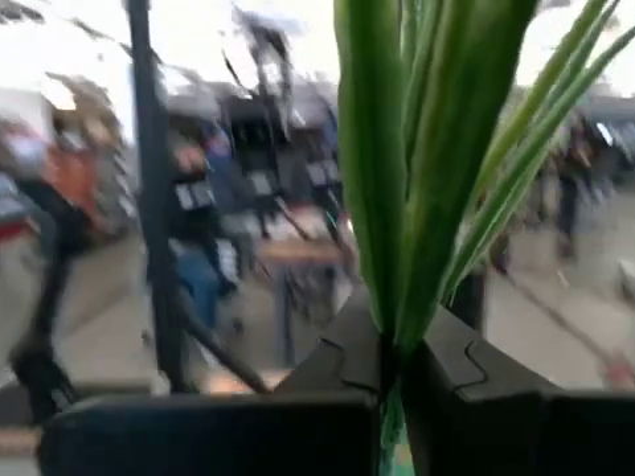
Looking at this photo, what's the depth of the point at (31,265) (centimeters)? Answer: 415 centimeters.
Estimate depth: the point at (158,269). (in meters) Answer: 0.70 meters.
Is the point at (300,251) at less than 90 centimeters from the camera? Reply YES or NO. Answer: NO.
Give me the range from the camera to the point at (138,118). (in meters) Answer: 0.65 meters.
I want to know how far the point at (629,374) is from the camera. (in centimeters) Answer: 239 centimeters.
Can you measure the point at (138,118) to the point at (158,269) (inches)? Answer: 9 inches.
